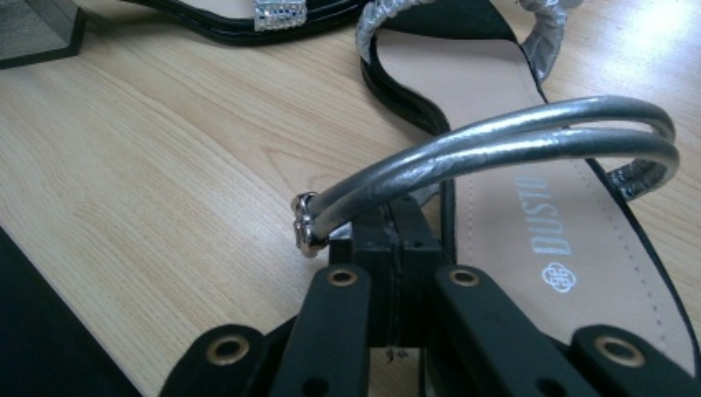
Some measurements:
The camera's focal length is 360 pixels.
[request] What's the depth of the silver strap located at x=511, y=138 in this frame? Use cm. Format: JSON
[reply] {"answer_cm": 7.3}
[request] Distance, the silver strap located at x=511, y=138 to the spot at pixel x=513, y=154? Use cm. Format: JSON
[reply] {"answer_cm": 0.4}
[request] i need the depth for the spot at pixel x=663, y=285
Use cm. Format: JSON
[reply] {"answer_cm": 8.5}
